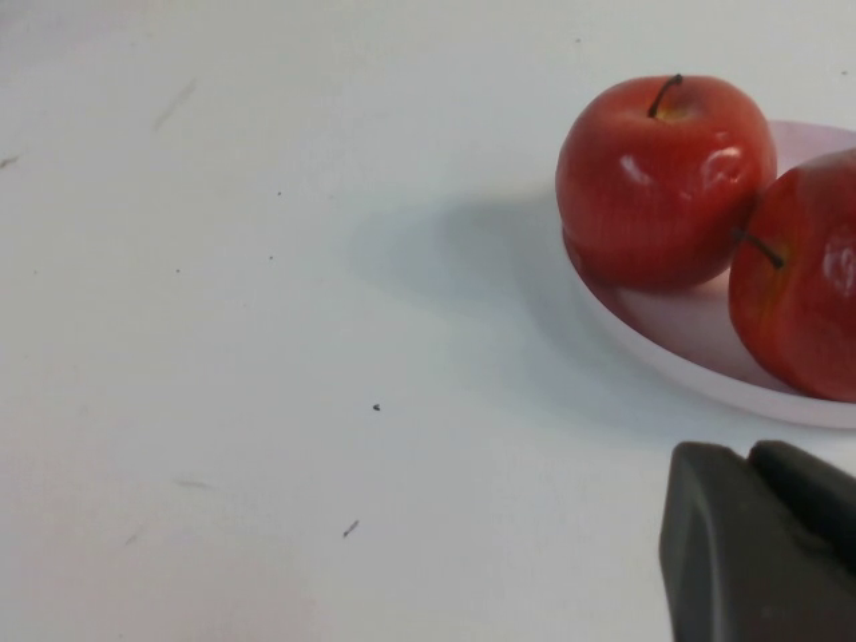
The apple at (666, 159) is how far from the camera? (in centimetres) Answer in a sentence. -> I'd estimate 27.9 centimetres.
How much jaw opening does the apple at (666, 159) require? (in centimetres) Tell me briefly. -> 7.8 centimetres, roughly.
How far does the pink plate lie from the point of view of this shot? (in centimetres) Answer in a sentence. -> It's roughly 30.9 centimetres from the lens.
